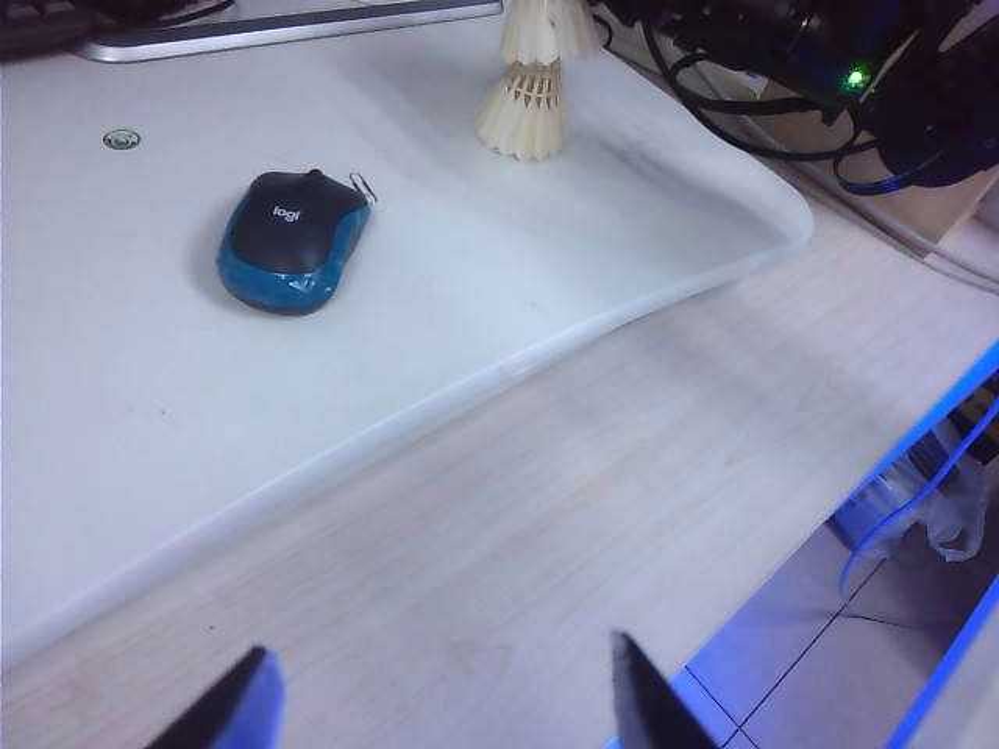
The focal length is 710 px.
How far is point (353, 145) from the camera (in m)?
0.429
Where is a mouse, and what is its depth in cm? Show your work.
Position in the image: (292, 230)
Edge pixels: (233, 214), (345, 264)
Apparent size = sqrt((345 - 233)^2 + (264 - 214)^2) = 123 px
Physical size ≈ 5.4 cm
Depth = focal length * physical size / apparent size = 710 * 5.4 / 123 = 31.2 cm
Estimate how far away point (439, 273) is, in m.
0.376
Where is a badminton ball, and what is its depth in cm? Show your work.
Position in the image: (519, 120)
Edge pixels: (479, 114), (561, 108)
Apparent size = sqrt((561 - 479)^2 + (114 - 108)^2) = 82 px
Physical size ≈ 5.3 cm
Depth = focal length * physical size / apparent size = 710 * 5.3 / 82 = 45.9 cm
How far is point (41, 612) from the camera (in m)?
0.233
